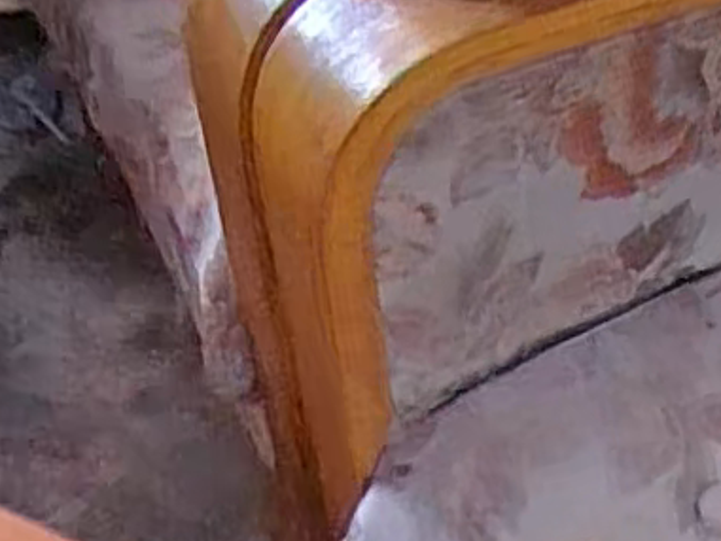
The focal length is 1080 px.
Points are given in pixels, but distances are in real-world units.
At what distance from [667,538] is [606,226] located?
15.4cm

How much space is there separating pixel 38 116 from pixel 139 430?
0.413m

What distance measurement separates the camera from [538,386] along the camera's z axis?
0.554 metres

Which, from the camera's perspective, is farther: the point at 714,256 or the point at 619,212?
the point at 714,256

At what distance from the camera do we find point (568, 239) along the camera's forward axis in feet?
1.700

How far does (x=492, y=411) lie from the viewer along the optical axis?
1.797 feet

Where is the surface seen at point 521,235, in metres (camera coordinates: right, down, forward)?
(0.076, -0.016, 0.504)

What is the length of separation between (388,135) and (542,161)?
3.57 inches

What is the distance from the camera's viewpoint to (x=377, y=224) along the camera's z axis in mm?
458

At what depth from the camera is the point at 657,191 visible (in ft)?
1.695

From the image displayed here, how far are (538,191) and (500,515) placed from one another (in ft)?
0.520

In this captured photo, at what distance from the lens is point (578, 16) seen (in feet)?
1.396

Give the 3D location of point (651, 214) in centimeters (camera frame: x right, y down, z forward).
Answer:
(14.5, -2.8, 52.5)

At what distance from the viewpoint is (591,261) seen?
533mm

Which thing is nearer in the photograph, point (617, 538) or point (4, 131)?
point (617, 538)

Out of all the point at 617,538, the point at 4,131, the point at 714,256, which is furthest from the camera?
the point at 4,131

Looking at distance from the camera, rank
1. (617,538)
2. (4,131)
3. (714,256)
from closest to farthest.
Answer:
(617,538) → (714,256) → (4,131)

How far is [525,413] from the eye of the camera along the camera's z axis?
547 mm

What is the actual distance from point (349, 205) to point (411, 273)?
54 mm

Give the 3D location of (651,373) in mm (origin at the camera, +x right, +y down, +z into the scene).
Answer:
(152, 54, 554)

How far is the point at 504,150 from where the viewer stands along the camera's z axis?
0.461m

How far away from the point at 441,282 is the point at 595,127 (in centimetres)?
10.0
